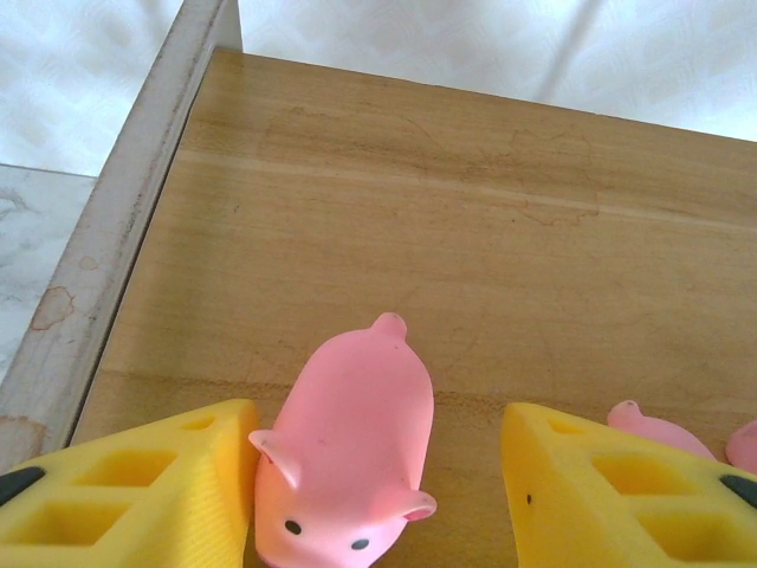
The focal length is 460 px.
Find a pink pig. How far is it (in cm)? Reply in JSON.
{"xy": [349, 438], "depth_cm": 7.9}
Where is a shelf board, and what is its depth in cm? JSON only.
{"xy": [450, 225], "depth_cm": 14.4}
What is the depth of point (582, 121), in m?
0.185
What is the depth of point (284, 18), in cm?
37.2
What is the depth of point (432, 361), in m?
0.119
